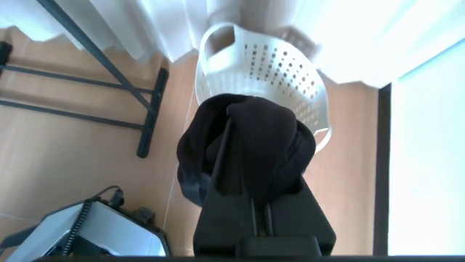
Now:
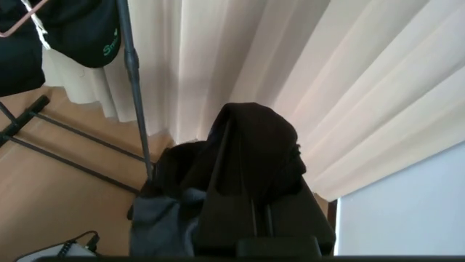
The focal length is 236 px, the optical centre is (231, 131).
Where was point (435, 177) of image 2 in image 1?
out of view
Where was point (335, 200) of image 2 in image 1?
[388, 84]
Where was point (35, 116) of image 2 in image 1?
[4, 69]
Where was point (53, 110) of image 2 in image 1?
[22, 57]
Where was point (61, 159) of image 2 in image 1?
[50, 110]
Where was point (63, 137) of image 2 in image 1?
[43, 85]
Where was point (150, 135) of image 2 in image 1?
[137, 59]
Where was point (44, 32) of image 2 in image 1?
out of view
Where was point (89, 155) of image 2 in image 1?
[77, 99]
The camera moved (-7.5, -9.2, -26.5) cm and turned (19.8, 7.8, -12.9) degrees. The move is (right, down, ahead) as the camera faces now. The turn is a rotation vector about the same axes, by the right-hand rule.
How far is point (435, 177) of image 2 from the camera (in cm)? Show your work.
Same point in image 1: out of view, so can't triangulate
Depth ≈ 82.8 cm
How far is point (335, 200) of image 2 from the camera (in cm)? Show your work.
Same point in image 1: (388, 84)
Lens distortion: small
Without the rotation = (388, 84) rotated by (-19.8, -7.8, 12.9) degrees = (344, 197)
Parallax in x = 344 − 335 = 9 px, too small to triangulate
Depth ≈ 134.8 cm
